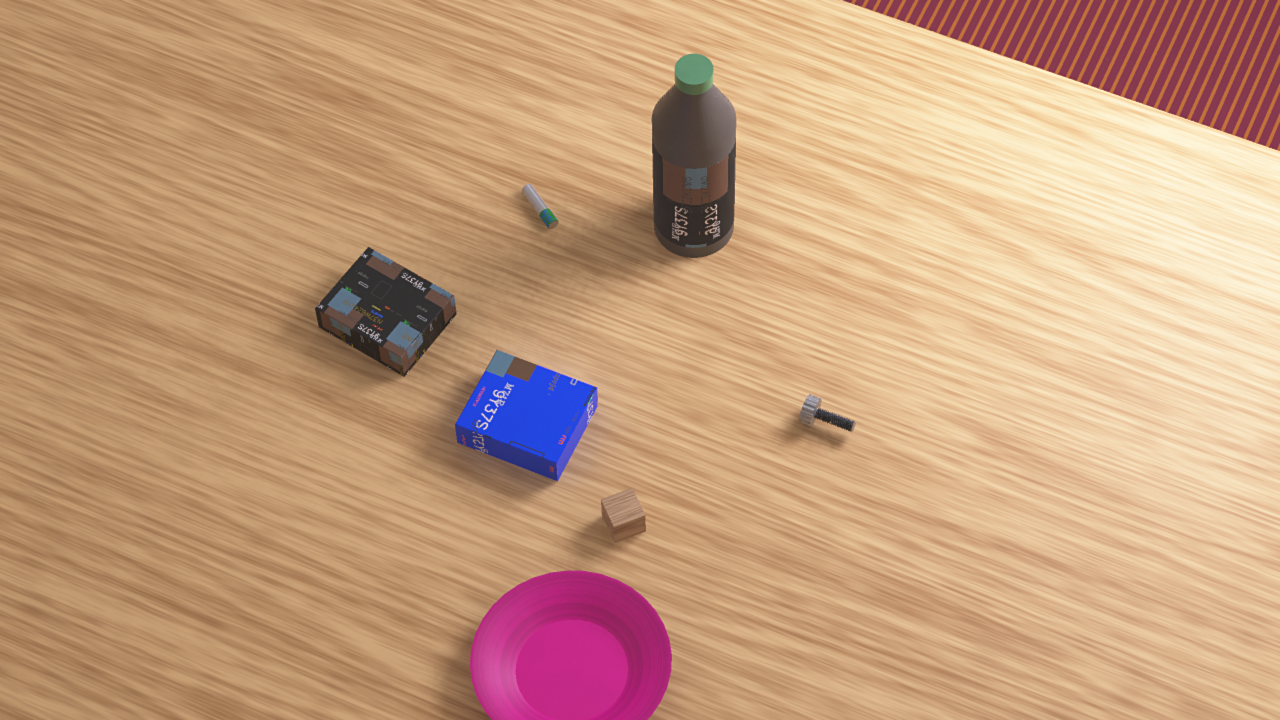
viewer distance to the plate seen at [571, 651] = 2.2 m
distance between the plate seen at [571, 651] and the bottle seen at [694, 162] = 0.4 m
point-to-point distance the cube seen at [623, 515]–the box seen at [526, 415] = 0.1 m
distance camera to the bottle seen at [694, 162] = 2.3 m
the cube seen at [623, 515] z distance from camera = 2.2 m
the box seen at [526, 415] depth (from camera) = 2.3 m
point [654, 685] camera range = 2.1 m
